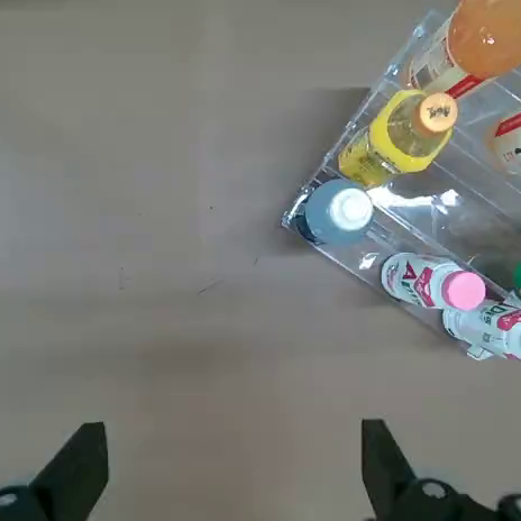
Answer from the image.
Camera directions only: what left/right, up/down and forward/back move takes the blue bottle near (336, 213) to the cap near (464, 289)? [m] Use signs: + is right and down and forward.
+0.134, +0.072, +0.028
Can you confirm whether the cap near (464, 289) is wider than 0.017 m? (yes/no)
yes
